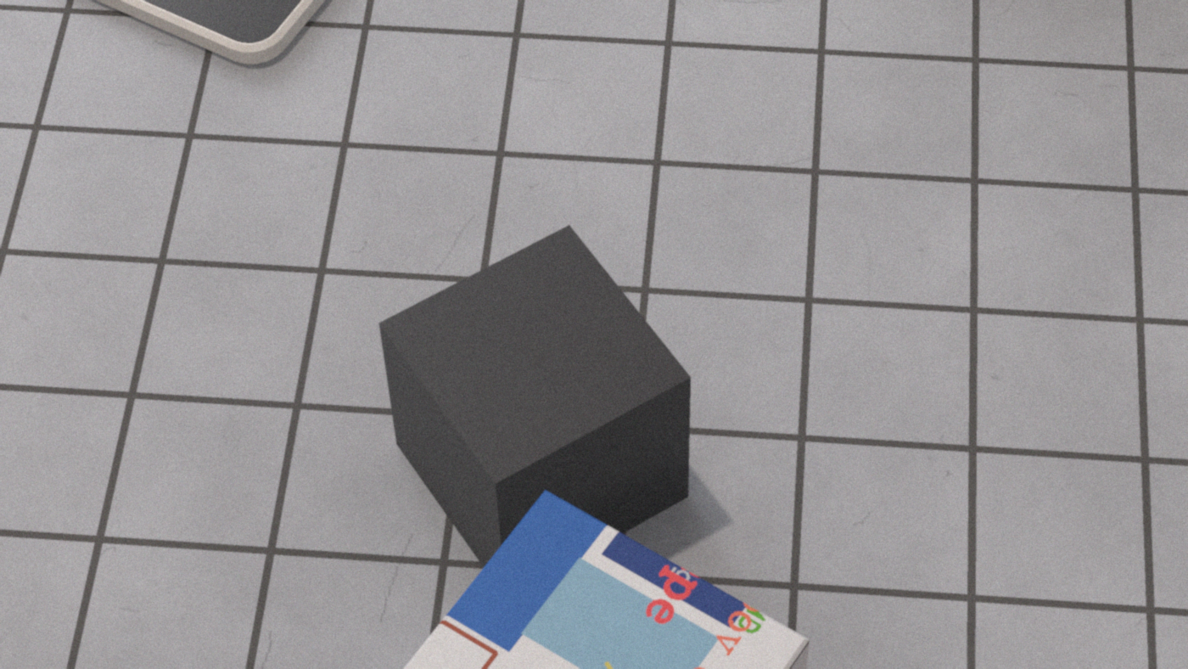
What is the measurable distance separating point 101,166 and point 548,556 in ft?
0.714

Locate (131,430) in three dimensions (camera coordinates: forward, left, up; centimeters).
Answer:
(67.8, 11.8, -2.4)

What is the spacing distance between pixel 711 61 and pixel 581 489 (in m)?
0.166

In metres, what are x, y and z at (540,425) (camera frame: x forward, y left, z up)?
(0.612, 0.012, -0.021)

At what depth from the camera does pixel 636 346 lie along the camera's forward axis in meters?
0.625

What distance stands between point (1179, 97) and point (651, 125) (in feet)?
0.478

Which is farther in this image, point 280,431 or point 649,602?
point 280,431

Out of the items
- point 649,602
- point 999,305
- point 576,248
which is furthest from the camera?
point 999,305

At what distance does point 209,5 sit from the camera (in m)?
0.749

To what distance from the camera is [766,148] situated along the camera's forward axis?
0.726m

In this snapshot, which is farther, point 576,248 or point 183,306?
point 183,306

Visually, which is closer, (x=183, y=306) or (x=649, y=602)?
(x=649, y=602)

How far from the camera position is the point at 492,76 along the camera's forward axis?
0.743m

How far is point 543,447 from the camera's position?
0.609 metres

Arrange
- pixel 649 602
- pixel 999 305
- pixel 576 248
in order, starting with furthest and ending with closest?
pixel 999 305 → pixel 576 248 → pixel 649 602

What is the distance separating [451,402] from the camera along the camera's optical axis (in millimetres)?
617

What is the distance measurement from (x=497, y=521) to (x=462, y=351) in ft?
0.134

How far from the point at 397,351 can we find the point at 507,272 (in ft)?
0.109

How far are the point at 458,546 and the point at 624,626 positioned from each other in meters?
0.100

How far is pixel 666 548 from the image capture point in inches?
25.77

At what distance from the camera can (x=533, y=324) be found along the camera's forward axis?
62.9 centimetres

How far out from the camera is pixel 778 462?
668mm

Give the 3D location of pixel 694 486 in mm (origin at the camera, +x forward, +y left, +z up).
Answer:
(665, -25, -38)
